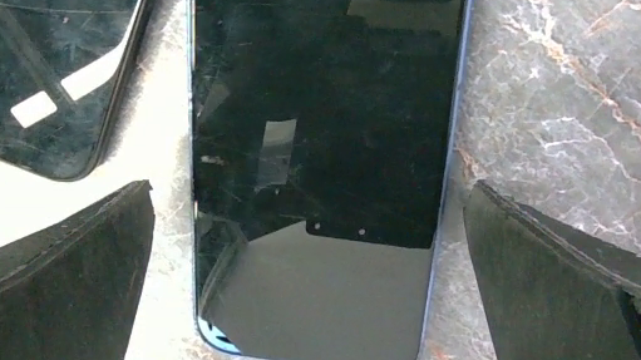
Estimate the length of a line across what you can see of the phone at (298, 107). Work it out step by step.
Actual size ≈ 7.0 cm
Edges: (191, 104), (453, 113)
Size in pixels = √((453 - 191)² + (113 - 104)²) = 262 px
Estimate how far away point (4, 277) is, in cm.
8.2
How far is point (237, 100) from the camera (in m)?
0.146
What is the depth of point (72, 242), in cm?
9.9
